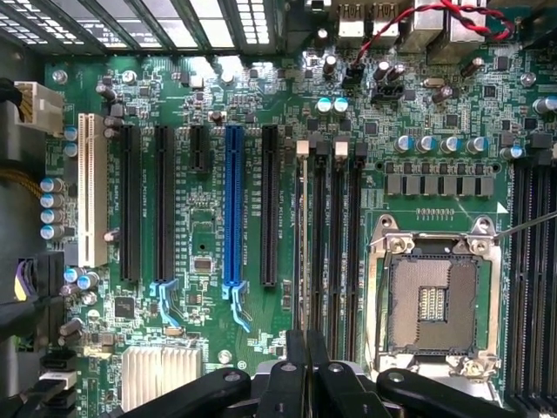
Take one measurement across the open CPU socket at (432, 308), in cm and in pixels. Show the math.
True span ≈ 7.6 cm
Opposite edges: (367, 308), (499, 309)
Span in pixels = √((499 − 367)² + (309 − 308)²) = 132 px
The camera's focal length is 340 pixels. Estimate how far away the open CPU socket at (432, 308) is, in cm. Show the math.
Depth = focal length × true span ÷ span in pixels = 340 × 7.6 ÷ 132 = 19.6 cm
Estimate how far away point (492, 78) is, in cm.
19.3
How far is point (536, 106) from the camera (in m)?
0.191
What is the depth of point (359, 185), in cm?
19.4
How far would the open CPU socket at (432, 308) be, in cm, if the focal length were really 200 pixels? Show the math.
Depth = focal length × true span ÷ span in pixels = 200 × 7.6 ÷ 132 = 11.5 cm
